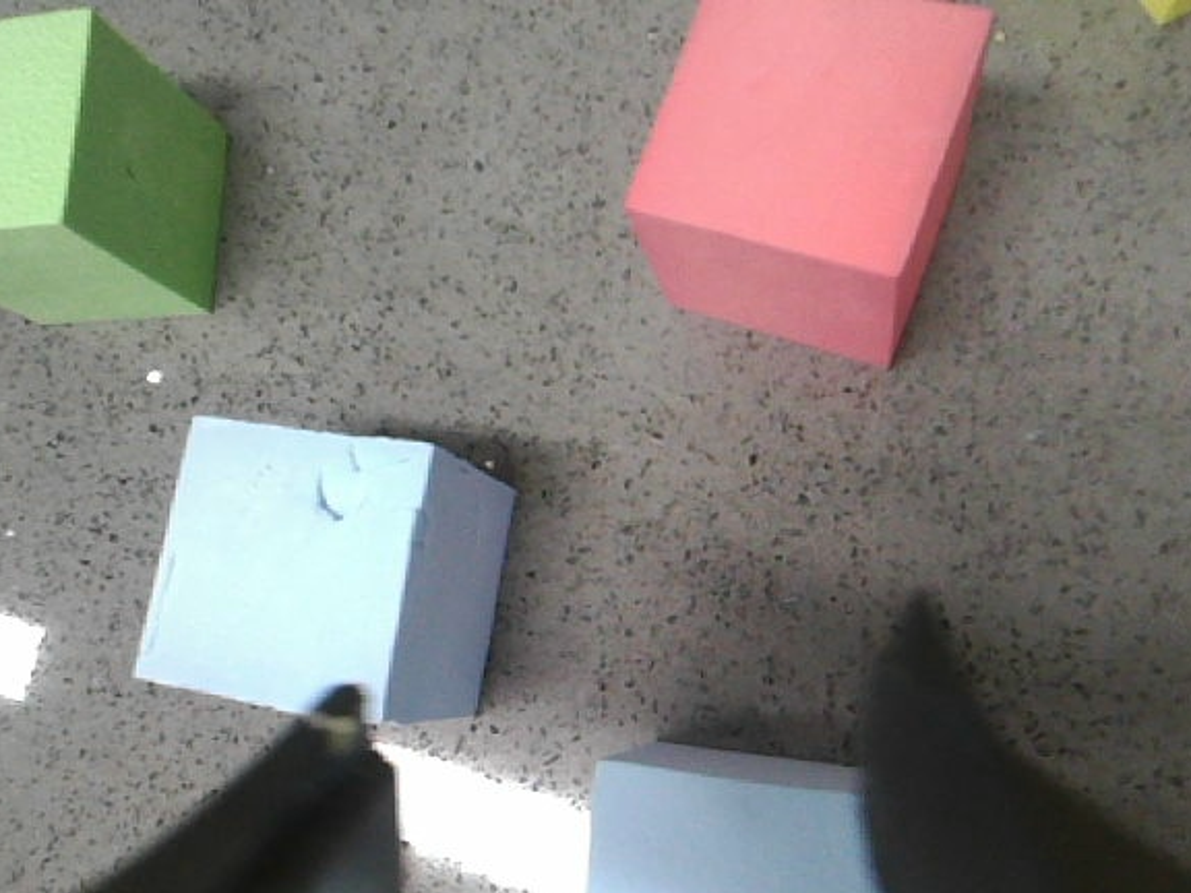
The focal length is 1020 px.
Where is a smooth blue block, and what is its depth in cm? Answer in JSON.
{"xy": [329, 559], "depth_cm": 21.8}
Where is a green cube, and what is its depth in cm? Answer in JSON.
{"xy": [85, 166], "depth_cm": 25.6}
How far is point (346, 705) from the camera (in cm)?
10.6
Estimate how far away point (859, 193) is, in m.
0.209
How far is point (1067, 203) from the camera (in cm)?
25.9
